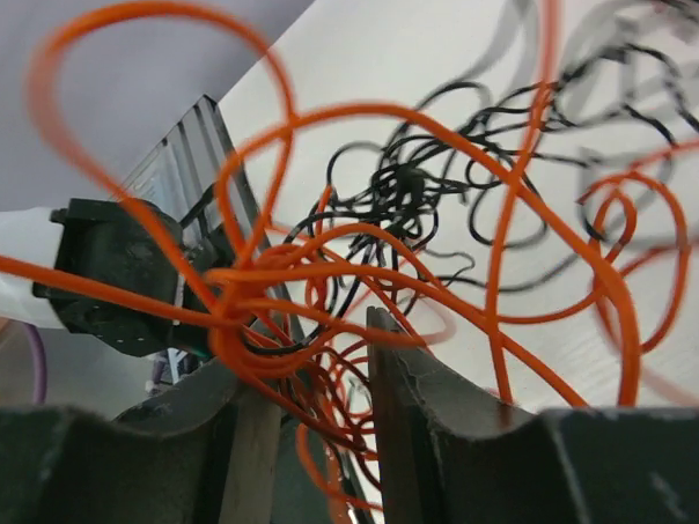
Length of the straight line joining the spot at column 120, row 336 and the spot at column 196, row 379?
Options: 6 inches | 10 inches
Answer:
10 inches
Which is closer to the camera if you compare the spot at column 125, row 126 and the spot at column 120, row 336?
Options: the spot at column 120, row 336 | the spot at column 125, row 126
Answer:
the spot at column 120, row 336
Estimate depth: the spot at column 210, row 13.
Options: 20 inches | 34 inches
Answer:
20 inches
